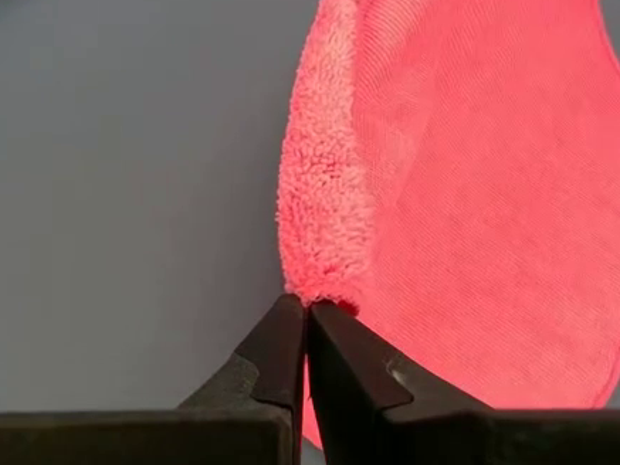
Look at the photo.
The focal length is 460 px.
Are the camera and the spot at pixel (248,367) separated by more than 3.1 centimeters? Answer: yes
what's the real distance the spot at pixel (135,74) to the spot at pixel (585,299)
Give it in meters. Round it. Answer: 0.29
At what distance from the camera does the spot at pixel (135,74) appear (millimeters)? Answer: 270
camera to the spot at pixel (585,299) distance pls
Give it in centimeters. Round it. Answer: 26
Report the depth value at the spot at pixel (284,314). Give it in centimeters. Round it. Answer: 9
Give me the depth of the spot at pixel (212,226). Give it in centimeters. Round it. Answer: 25
